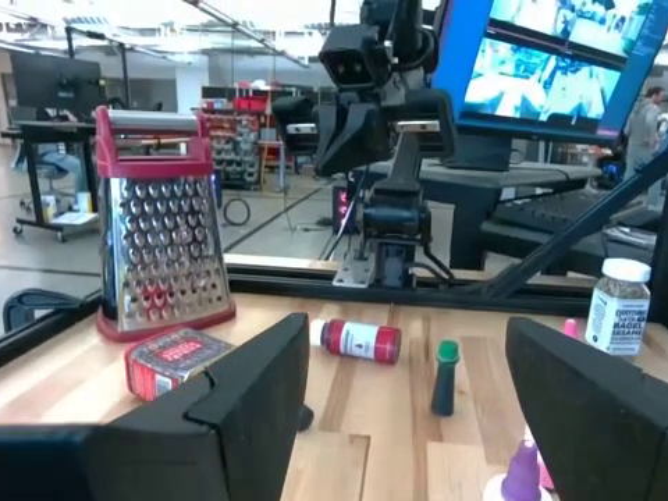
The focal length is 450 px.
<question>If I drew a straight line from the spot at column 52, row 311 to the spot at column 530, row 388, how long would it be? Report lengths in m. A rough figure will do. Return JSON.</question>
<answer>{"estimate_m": 0.57}</answer>
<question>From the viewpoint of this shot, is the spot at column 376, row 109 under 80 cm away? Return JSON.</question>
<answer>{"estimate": true}</answer>
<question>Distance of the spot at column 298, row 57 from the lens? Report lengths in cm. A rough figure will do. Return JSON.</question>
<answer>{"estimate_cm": 437}</answer>
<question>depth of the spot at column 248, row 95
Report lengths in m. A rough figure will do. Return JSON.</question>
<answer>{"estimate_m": 4.64}</answer>
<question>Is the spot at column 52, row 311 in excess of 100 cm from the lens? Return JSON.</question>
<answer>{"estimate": false}</answer>
